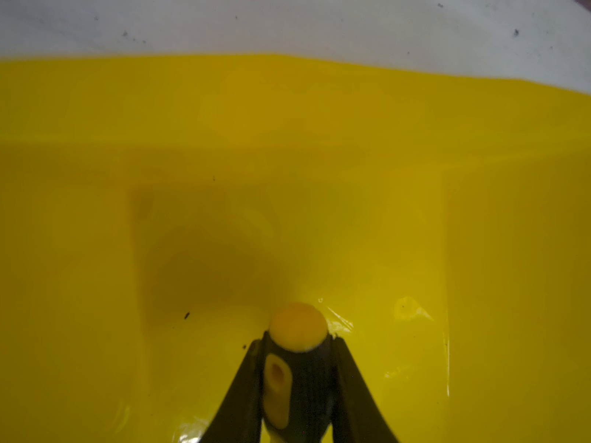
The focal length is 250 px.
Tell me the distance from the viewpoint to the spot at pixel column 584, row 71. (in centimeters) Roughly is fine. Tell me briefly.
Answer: About 18 centimeters from the camera.
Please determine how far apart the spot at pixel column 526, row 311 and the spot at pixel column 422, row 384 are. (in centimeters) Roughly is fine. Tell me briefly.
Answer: Roughly 7 centimeters.
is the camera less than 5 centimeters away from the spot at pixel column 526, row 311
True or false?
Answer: False
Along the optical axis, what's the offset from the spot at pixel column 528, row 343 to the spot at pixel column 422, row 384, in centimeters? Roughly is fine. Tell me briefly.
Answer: Around 4 centimeters deeper.
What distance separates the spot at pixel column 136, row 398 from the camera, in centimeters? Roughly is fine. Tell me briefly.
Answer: Close to 10 centimeters.
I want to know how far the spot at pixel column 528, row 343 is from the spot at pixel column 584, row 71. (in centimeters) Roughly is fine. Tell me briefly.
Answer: Close to 21 centimeters.
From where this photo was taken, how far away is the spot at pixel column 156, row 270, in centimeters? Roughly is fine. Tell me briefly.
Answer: 10 centimeters from the camera.
